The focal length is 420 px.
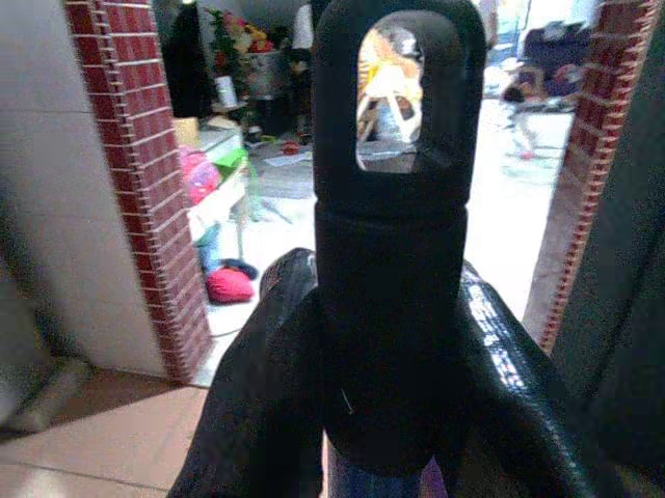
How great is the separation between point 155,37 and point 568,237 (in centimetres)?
95.8

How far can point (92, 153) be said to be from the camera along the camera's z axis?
0.899 meters

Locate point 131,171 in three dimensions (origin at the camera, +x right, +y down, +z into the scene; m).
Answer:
(-0.422, -0.149, 0.887)

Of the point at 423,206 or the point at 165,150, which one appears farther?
the point at 165,150

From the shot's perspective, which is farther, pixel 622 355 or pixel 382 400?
pixel 622 355

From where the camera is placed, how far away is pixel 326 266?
0.064 m

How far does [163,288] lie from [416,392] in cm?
105.2

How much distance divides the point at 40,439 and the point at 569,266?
128.3 centimetres

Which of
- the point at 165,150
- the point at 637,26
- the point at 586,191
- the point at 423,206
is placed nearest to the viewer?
the point at 423,206

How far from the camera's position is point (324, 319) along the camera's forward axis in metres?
0.069

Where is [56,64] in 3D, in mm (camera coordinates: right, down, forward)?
(-536, -345, 822)

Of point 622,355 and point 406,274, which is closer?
point 406,274

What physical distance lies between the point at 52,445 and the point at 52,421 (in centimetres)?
7.9

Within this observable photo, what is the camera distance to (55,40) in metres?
0.799

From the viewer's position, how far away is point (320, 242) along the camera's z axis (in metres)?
0.064

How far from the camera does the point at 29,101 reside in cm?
87.3

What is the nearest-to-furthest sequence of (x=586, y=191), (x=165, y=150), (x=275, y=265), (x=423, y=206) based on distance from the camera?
1. (x=423, y=206)
2. (x=275, y=265)
3. (x=586, y=191)
4. (x=165, y=150)

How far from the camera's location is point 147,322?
1.115 metres

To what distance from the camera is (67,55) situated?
80.7cm

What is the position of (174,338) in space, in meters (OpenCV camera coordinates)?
(-0.415, 0.253, 1.106)

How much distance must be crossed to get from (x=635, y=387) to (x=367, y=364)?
105.6cm

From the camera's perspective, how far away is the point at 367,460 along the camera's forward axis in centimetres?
7.8

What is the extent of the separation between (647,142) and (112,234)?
108.8cm
